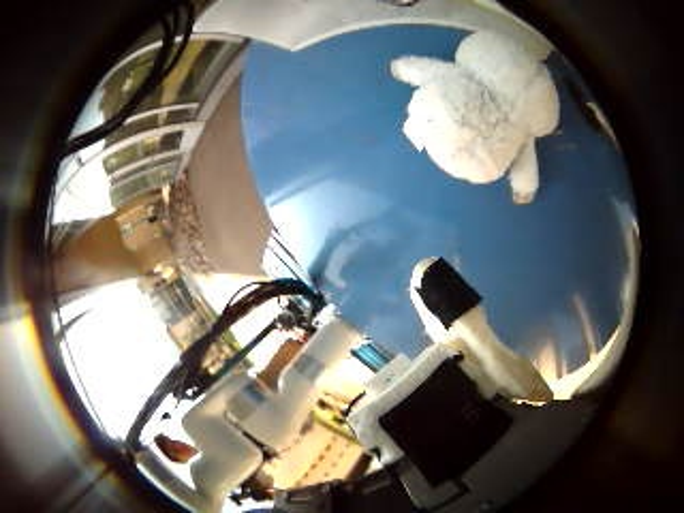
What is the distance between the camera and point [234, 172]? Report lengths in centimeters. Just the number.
150.4
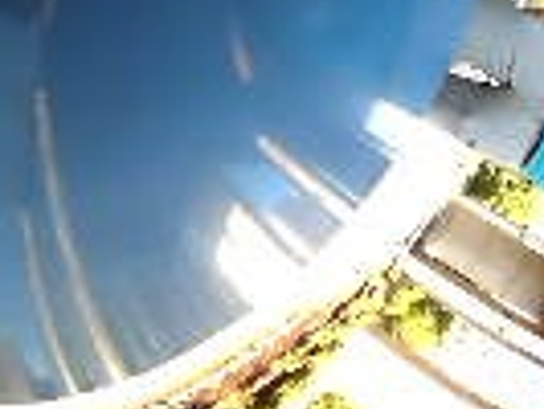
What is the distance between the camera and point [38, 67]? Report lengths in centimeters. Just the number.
9.2
